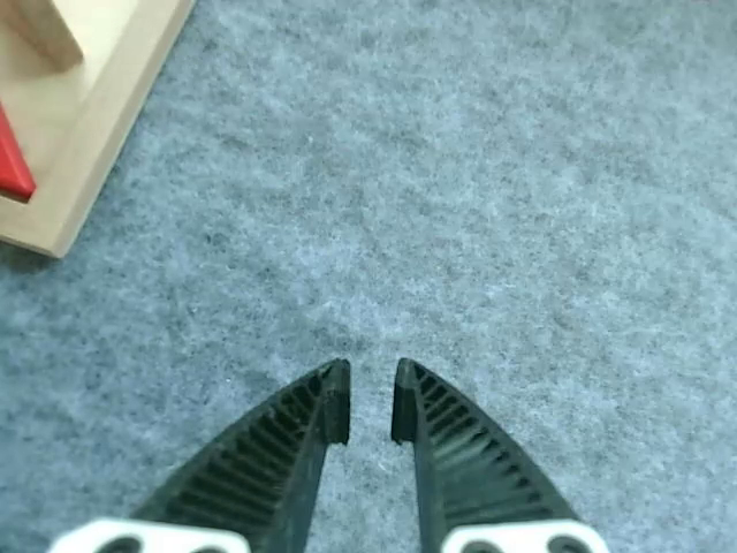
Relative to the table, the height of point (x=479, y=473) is 5.9 cm.
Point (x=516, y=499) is 6.5 cm above the table.
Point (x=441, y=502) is 6.4 cm above the table.
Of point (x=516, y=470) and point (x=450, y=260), point (x=516, y=470) is higher.
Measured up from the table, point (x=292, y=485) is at 5.4 cm.
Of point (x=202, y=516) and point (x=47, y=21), point (x=47, y=21) is lower.
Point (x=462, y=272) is 0.0 cm above the table.
